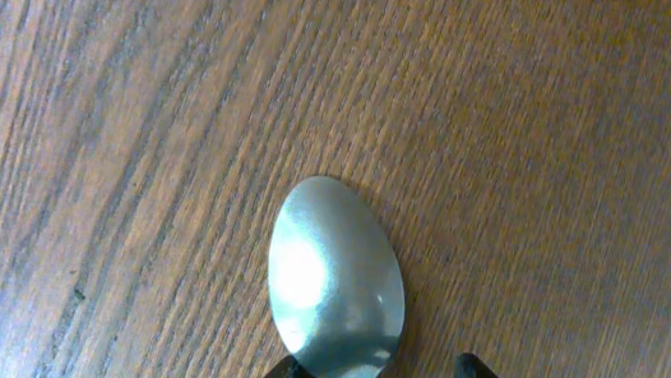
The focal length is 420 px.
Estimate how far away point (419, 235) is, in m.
0.104
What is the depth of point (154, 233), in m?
0.089
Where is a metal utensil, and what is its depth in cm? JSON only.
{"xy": [334, 273], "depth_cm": 9.3}
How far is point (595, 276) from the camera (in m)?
0.119
